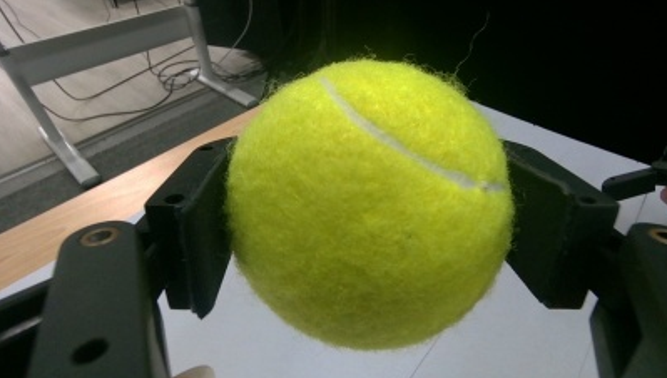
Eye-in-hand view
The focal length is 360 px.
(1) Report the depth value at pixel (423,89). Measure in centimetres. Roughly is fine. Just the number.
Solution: 8
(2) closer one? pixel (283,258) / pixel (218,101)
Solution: pixel (283,258)
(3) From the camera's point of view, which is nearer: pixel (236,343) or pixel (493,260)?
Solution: pixel (493,260)
